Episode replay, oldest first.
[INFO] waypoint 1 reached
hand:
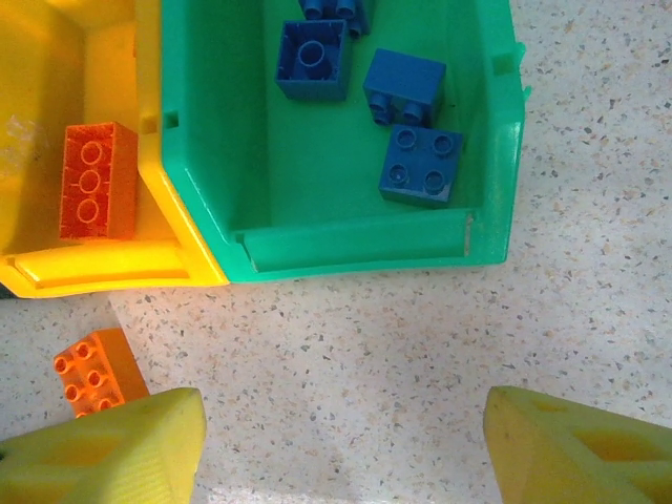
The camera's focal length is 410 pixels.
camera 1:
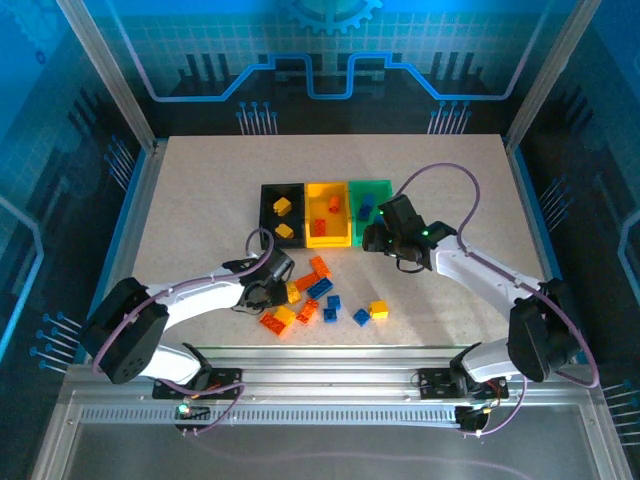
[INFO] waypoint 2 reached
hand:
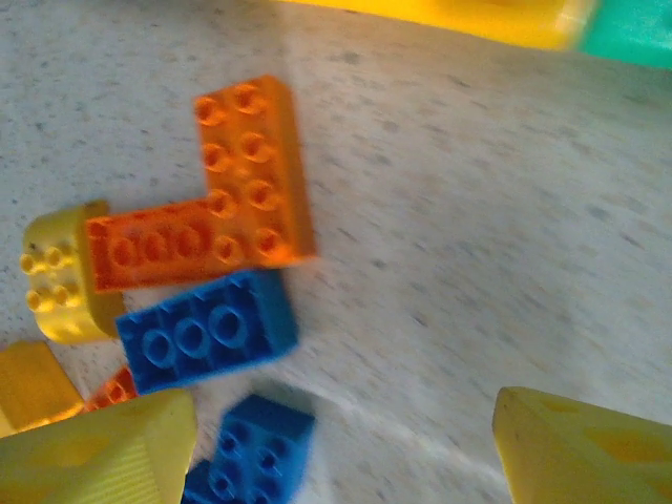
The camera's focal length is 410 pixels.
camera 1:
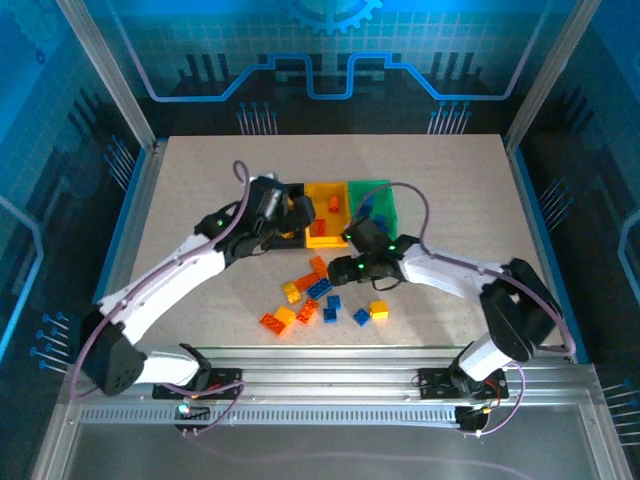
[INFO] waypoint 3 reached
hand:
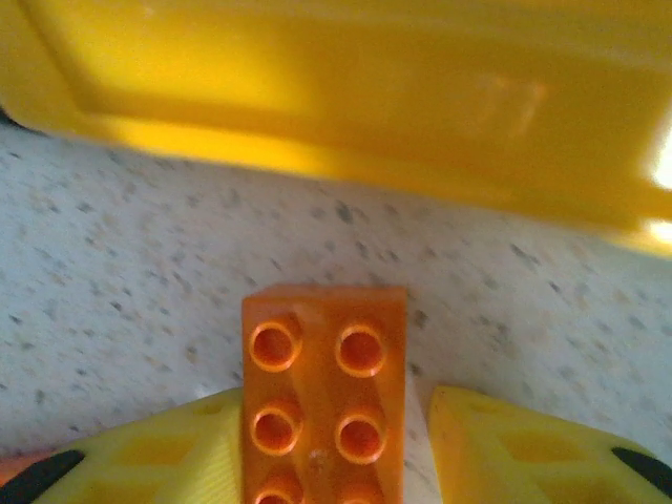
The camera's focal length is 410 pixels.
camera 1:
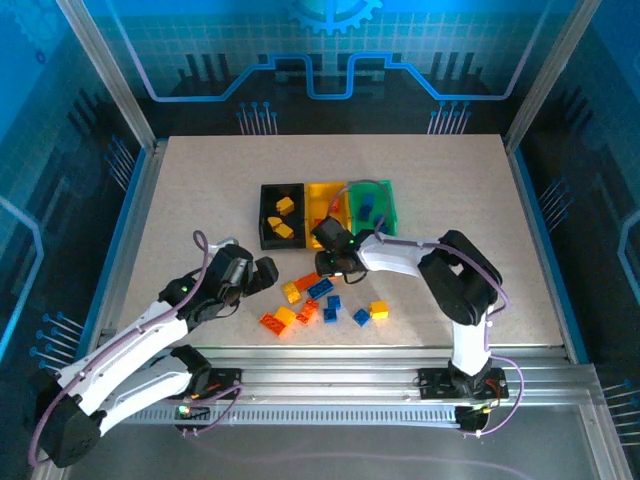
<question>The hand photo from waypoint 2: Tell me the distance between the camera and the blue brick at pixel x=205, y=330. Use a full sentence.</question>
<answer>In camera coordinates, the blue brick at pixel x=205, y=330 has a depth of 14.6 cm.</answer>
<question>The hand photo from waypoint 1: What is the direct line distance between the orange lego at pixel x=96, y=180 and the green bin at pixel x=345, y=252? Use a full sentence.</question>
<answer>The segment joining the orange lego at pixel x=96, y=180 and the green bin at pixel x=345, y=252 has a length of 15.2 cm.</answer>
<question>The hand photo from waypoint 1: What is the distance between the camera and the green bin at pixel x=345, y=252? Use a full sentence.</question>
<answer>The distance between the lens and the green bin at pixel x=345, y=252 is 16.9 cm.</answer>
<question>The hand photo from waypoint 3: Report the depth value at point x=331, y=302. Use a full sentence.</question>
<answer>The estimated depth of point x=331, y=302 from the camera is 7.7 cm.</answer>
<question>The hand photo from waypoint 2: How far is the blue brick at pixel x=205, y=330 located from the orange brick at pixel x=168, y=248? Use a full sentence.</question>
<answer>The distance separating the blue brick at pixel x=205, y=330 and the orange brick at pixel x=168, y=248 is roughly 4.0 cm.</answer>
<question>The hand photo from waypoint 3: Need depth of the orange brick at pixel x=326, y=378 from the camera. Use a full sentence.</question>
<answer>The orange brick at pixel x=326, y=378 has a depth from the camera of 7.8 cm.</answer>
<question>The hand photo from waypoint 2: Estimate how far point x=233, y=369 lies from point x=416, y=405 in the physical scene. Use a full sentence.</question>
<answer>The real-world distance between point x=416, y=405 and point x=233, y=369 is approximately 6.6 cm.</answer>
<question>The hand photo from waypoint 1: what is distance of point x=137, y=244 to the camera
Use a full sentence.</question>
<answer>The camera sees point x=137, y=244 at a depth of 18.5 cm.</answer>
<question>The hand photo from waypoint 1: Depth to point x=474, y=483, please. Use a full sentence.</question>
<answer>The scene depth at point x=474, y=483 is 18.5 cm.</answer>
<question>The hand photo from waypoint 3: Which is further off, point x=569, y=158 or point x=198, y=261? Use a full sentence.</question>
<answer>As for point x=569, y=158 and point x=198, y=261, the farther away is point x=198, y=261.</answer>
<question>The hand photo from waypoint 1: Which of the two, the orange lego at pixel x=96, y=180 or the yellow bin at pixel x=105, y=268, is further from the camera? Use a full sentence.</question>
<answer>Comparing how far the orange lego at pixel x=96, y=180 and the yellow bin at pixel x=105, y=268 are from the camera, the farther is the orange lego.</answer>
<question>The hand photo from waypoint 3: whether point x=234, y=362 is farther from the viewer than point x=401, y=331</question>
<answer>Yep</answer>
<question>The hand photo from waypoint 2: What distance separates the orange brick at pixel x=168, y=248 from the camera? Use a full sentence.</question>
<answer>The camera's distance to the orange brick at pixel x=168, y=248 comes out to 16.3 cm.</answer>
